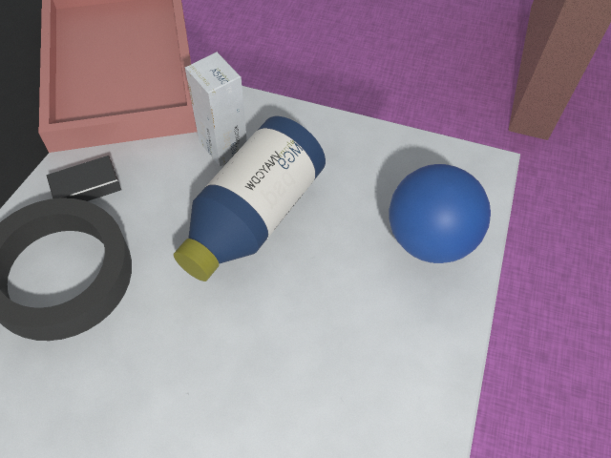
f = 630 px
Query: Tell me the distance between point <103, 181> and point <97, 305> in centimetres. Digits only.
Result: 11.1
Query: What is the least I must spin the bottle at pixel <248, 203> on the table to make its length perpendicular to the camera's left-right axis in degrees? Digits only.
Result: 31
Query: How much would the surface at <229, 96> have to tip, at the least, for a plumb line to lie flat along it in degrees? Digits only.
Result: 0
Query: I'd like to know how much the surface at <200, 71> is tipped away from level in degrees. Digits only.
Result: 0
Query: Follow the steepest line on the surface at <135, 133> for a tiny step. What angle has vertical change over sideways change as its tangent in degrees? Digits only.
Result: 90
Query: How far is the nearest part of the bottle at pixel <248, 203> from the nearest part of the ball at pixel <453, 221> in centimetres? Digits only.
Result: 6.0
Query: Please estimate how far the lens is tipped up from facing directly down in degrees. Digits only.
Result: 32
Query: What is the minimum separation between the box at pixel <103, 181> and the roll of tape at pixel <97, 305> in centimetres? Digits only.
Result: 0.5
